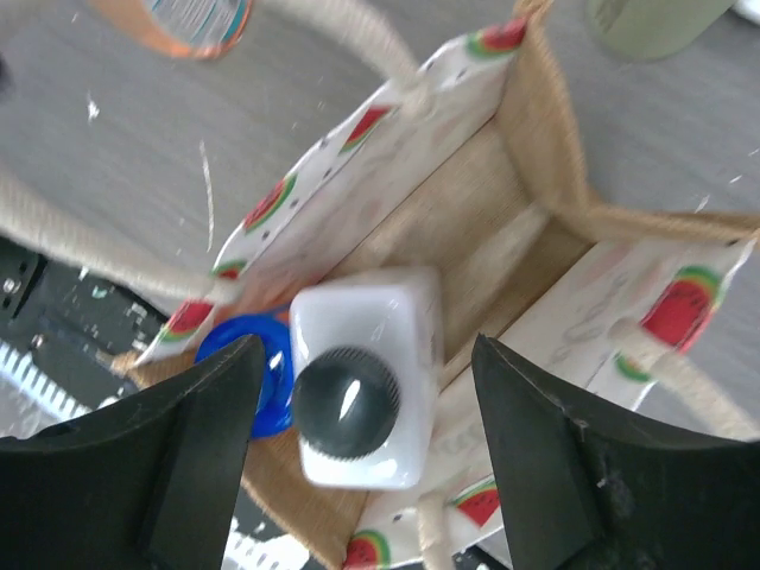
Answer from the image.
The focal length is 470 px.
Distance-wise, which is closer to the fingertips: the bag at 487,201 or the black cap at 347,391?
black cap
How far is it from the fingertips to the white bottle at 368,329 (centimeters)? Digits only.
1.1
